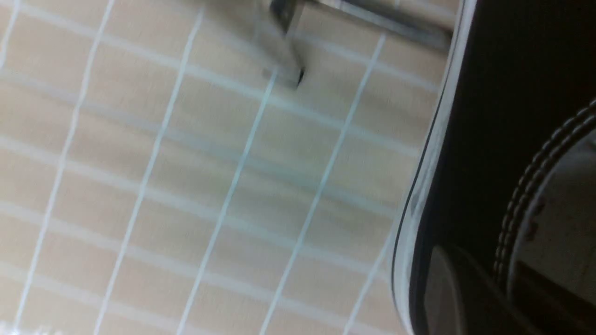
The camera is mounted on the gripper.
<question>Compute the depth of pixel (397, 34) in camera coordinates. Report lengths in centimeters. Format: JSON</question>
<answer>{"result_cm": 23.1}</answer>
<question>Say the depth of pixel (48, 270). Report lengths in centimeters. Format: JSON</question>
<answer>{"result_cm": 25.7}</answer>
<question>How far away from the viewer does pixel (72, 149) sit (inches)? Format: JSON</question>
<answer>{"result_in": 9.6}</answer>
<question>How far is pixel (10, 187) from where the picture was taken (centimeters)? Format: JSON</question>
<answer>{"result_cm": 24.9}</answer>
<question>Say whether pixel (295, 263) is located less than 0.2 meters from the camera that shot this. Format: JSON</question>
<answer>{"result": false}</answer>
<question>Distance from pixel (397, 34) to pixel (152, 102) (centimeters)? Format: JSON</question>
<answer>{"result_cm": 14.2}</answer>
